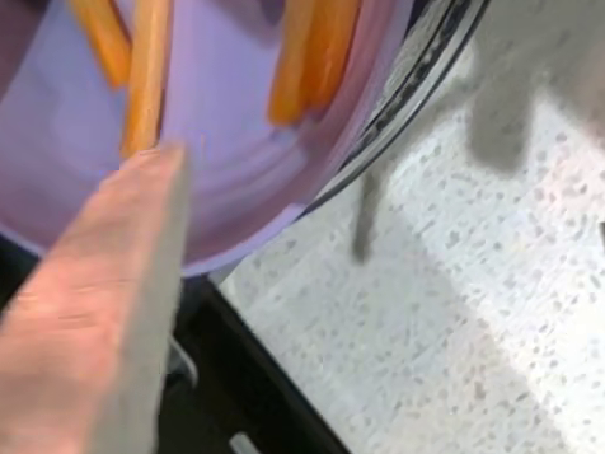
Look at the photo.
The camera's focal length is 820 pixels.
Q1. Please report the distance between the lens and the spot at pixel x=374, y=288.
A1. 27.5 cm

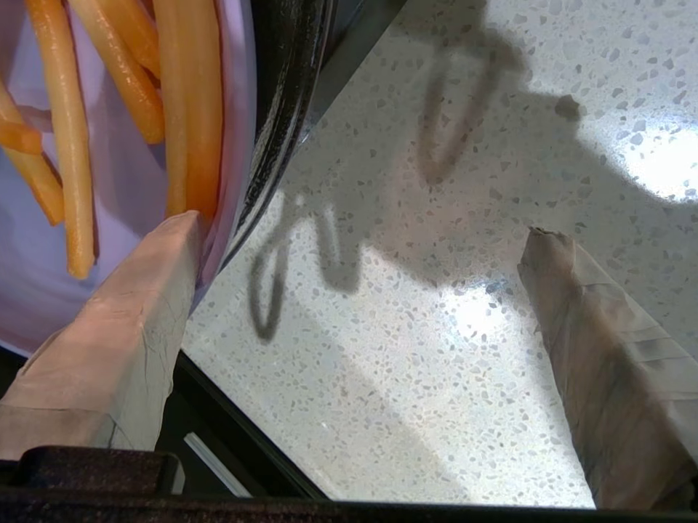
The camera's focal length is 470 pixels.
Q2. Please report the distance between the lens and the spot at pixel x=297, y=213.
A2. 20.0 cm

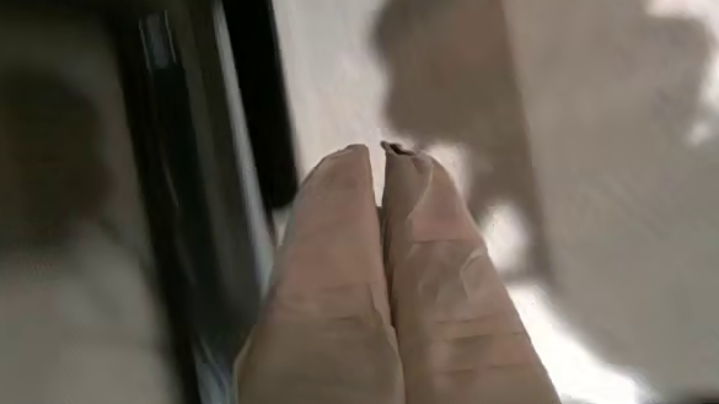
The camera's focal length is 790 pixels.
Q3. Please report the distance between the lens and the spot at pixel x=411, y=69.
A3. 34.7 cm

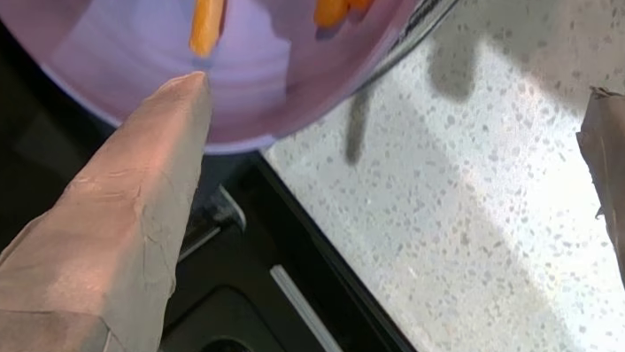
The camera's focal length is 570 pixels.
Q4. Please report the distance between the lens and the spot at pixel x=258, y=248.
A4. 30.0 cm

